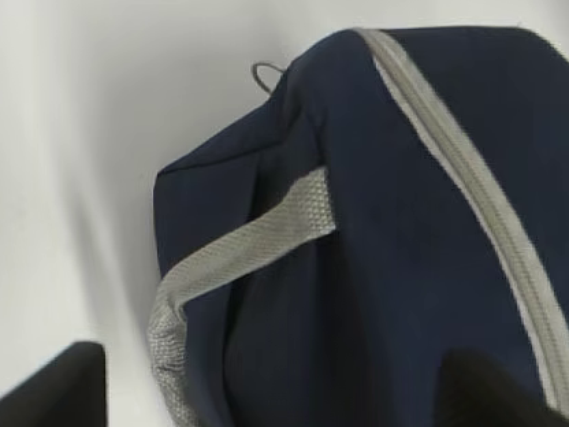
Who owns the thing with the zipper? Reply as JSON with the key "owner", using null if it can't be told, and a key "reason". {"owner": null, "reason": "The photo can't show who owns it."}
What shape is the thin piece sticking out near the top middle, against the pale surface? A small curved loop
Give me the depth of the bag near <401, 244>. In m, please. 0.206 m.
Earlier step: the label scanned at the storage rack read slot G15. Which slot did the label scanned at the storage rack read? The label read slot G15.
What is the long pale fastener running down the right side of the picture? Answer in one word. Zipper
